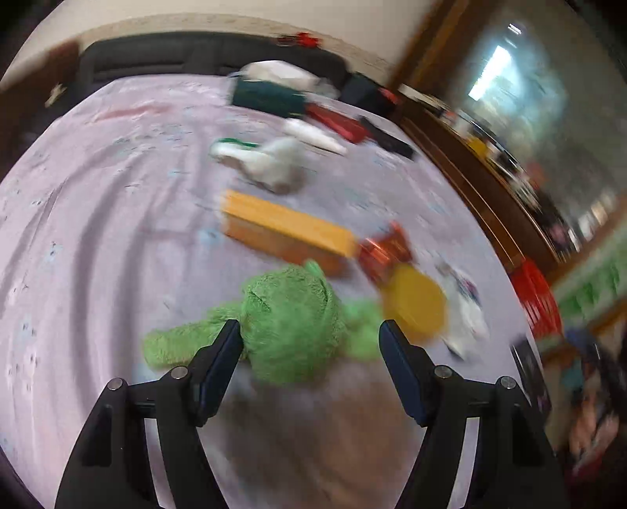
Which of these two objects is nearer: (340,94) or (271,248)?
(271,248)

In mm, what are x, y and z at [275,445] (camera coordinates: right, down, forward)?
(-23, 115, 115)

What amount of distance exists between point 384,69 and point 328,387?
1980 millimetres

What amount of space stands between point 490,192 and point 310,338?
3.009 ft

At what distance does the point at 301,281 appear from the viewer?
5.36 inches

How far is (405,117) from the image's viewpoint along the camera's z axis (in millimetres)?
1120

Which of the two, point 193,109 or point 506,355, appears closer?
point 506,355

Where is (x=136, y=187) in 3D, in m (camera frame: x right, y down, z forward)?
(-0.177, -0.073, 0.187)

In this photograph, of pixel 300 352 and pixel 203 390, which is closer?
pixel 203 390

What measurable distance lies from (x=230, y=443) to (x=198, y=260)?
0.13 meters

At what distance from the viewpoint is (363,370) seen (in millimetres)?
169

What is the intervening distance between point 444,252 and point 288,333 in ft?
0.93

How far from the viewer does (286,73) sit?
34.2 cm

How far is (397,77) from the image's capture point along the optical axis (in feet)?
3.81

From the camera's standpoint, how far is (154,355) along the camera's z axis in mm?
116

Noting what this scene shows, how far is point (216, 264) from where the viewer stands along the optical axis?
178 mm

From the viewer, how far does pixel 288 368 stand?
4.73 inches
